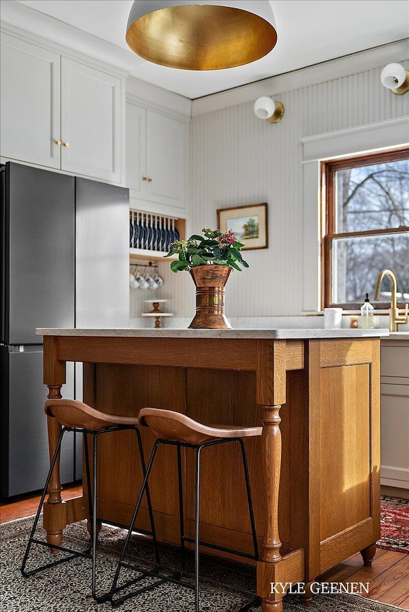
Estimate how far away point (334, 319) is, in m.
4.176
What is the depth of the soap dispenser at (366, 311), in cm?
406.2
